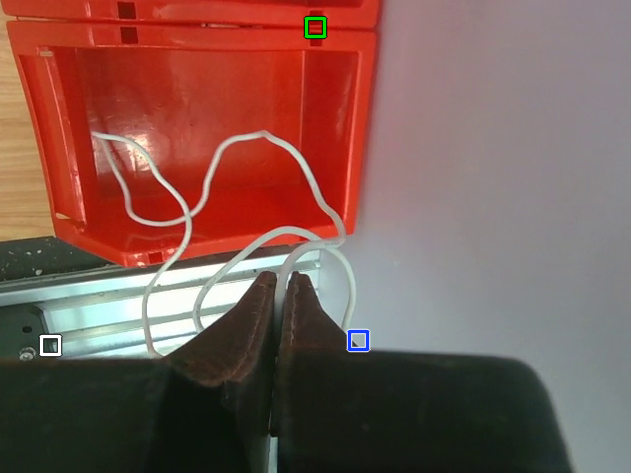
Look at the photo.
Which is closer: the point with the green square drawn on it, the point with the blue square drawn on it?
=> the point with the green square drawn on it
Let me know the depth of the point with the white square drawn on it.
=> 11.8 in
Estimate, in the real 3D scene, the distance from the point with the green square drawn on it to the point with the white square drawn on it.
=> 11.2 in
